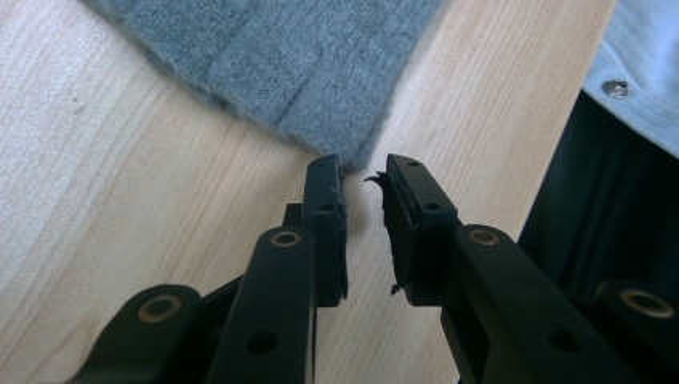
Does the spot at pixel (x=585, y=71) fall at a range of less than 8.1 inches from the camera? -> Yes
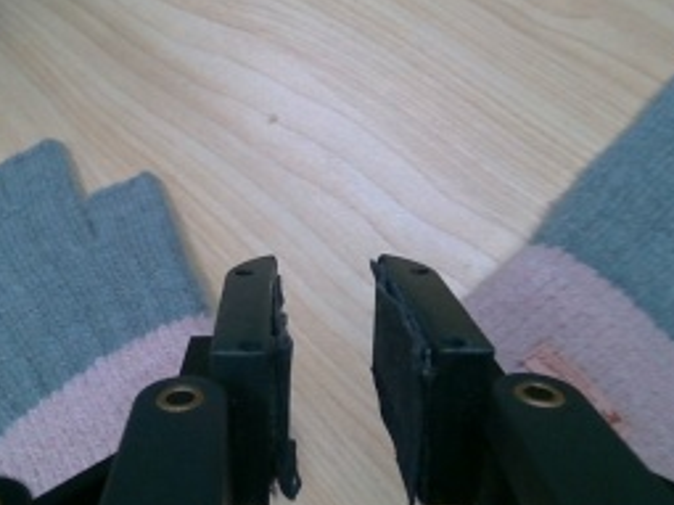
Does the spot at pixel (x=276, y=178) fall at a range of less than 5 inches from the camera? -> No
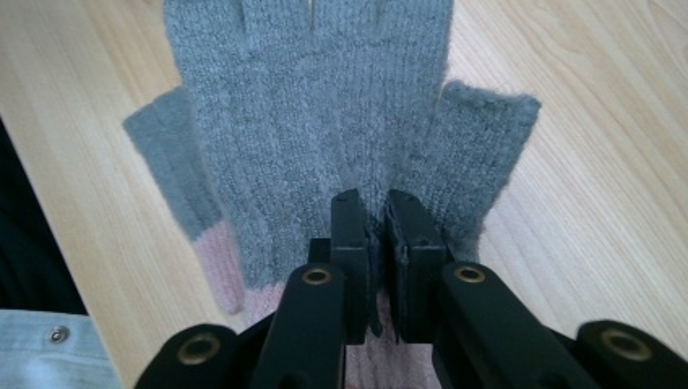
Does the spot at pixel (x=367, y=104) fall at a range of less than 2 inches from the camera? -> No
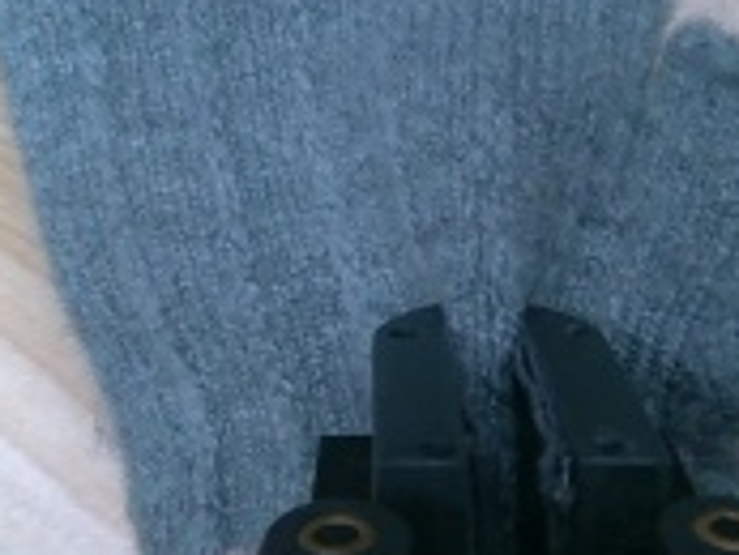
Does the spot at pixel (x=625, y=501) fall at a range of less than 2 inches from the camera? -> No
